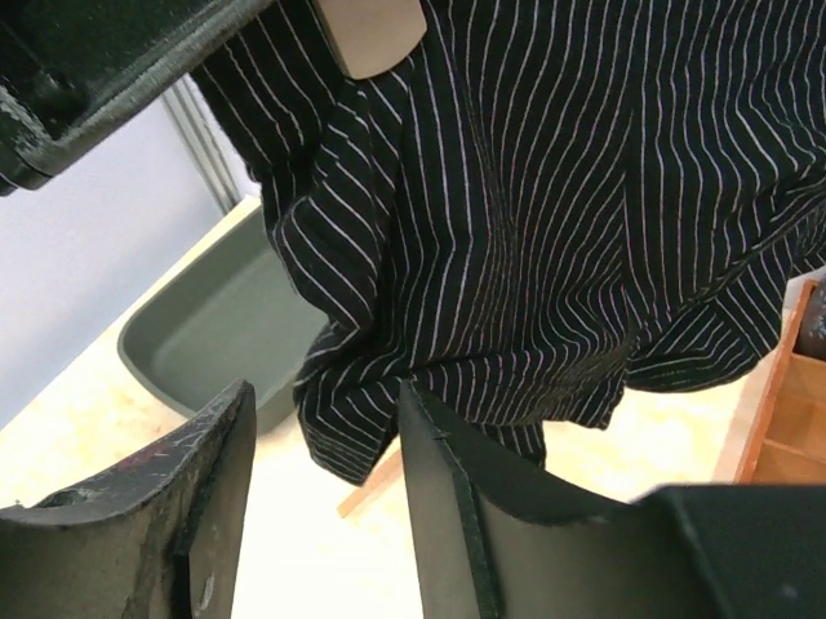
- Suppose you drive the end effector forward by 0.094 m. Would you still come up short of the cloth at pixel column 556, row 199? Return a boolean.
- False
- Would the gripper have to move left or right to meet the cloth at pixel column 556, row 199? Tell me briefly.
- Right, I think.
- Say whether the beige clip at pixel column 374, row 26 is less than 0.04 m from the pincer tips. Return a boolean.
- False
